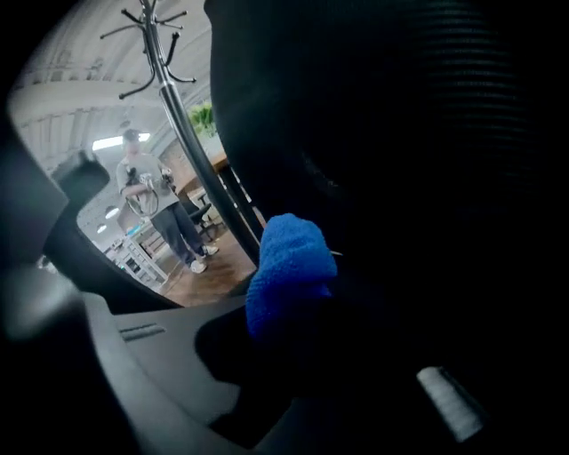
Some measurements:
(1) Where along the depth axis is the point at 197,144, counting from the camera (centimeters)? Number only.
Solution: 27.0
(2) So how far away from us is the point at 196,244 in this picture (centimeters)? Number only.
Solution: 140.9
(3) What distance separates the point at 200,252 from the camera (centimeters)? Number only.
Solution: 148.1
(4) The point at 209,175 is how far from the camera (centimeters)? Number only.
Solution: 30.4
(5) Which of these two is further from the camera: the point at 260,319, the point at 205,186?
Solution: point at 205,186
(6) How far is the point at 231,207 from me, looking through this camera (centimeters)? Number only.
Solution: 35.8
